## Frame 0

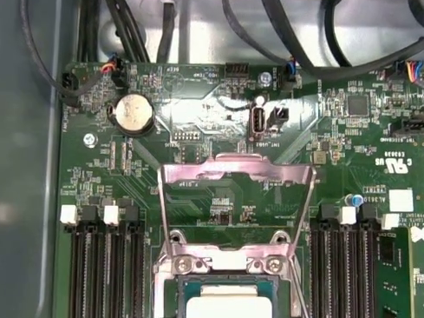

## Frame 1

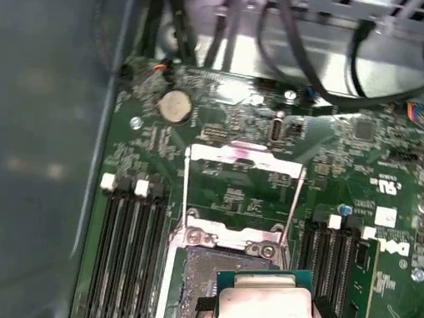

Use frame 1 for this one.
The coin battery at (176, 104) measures two centimetres across.
